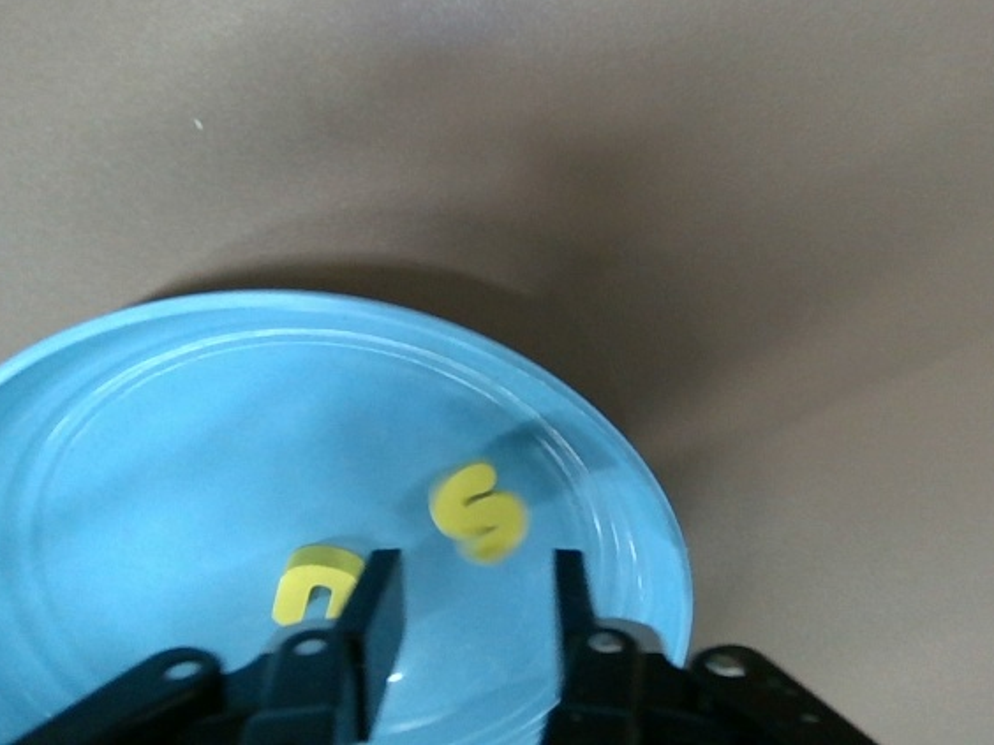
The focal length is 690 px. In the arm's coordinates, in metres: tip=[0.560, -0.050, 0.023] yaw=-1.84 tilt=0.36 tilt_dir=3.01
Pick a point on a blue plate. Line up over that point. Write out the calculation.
Blue plate: at (161, 428)
Spot straight below the gripper: (475, 530)
Error right in the picture ≈ -0.075 m
Error up in the picture ≈ 0.035 m
Picture right, in the arm's axes = (cos(yaw), sin(yaw)) = (cos(-1.84), sin(-1.84)) = (-0.266, -0.964)
Picture up, in the arm's axes = (-sin(yaw), cos(yaw)) = (0.964, -0.266)
Move = error right · picture right + error up · picture up = -0.075 · (-0.266, -0.964) + 0.035 · (0.964, -0.266) = (0.054, 0.063) m
Goal = tip + move = (0.560, -0.050) + (0.054, 0.063) = (0.614, 0.013) m
Length of the move = √(0.054² + 0.063²) = 0.083 m
Lined up before moving (within 0.02 m)? 0.083 ≥ 0.02, so no
